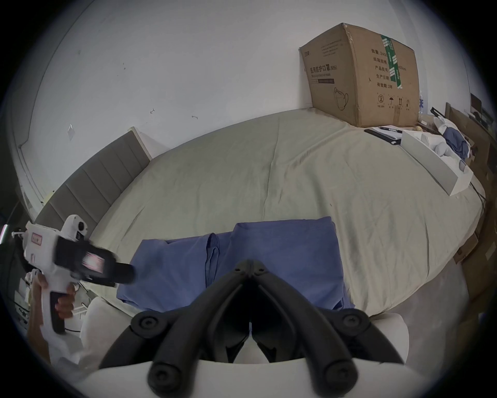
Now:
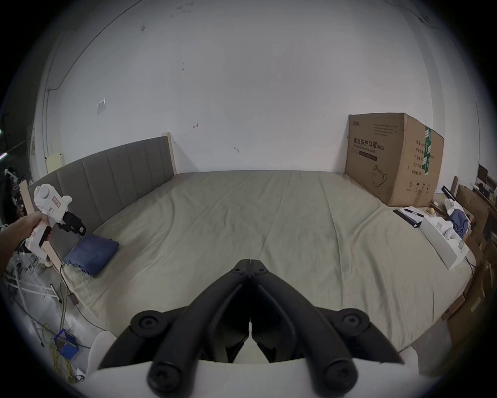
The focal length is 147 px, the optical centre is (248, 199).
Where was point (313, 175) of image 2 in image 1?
[274, 116]
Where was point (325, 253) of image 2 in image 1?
[254, 185]
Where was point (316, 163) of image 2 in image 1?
[278, 105]
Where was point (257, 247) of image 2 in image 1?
[191, 196]
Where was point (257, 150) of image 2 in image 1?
[214, 110]
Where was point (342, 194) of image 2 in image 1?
[300, 125]
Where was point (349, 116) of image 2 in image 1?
[299, 49]
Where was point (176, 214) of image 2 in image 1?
[143, 192]
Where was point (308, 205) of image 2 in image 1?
[255, 144]
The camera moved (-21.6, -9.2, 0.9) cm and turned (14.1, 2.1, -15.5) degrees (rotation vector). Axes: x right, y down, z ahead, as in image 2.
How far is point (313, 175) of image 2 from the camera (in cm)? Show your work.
Match in image 1: (274, 116)
Lens distortion: too large to triangulate
Estimated depth: about 100.2 cm
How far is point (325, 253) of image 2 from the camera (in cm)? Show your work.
Match in image 1: (254, 185)
Lens distortion: too large to triangulate
Estimated depth: about 35.8 cm
